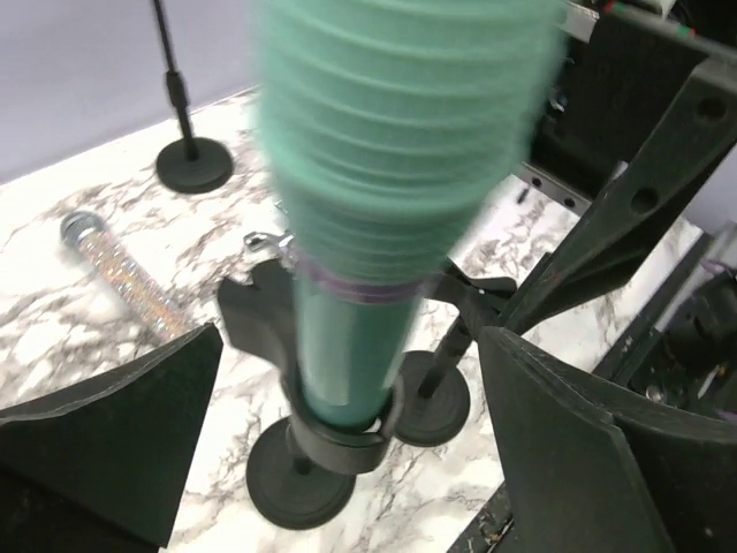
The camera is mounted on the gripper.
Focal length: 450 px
Can you tell how far the surface at 179,209 is from the camera? Roughly is fine.
62 centimetres
Between the surface at 179,209 and the surface at 473,274, what's the distance? Roughly is fine.
42 centimetres
From where this photo was taken, how far away is the surface at 158,277? Roughly is fine.
56 centimetres
For this image, determine the depth of the surface at 36,201. Roughly is fine.
60 centimetres
How far is the surface at 683,421 from where the picture was taken? Roughly is fine.
7 centimetres
Can you tell me which is farther away, the surface at 267,520 or the surface at 473,274?
The surface at 473,274
What's the range from the camera to the surface at 480,432? Roughly is fine.
50 centimetres
